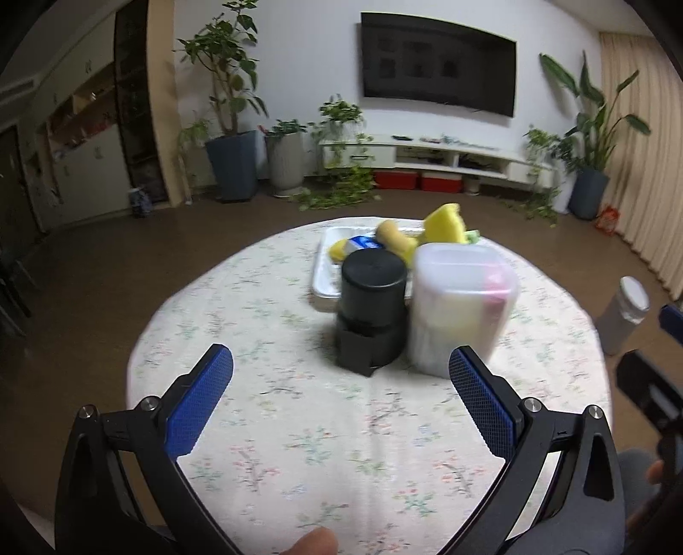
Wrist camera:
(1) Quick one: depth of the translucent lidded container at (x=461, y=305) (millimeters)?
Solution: 213 millimeters
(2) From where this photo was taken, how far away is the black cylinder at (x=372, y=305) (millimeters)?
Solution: 234 millimeters
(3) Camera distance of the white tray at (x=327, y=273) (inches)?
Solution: 15.5 inches
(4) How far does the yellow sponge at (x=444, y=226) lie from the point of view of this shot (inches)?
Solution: 13.9 inches
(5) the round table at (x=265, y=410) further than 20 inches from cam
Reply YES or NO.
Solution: NO
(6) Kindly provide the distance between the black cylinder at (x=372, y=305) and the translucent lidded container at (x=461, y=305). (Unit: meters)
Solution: 0.080 meters
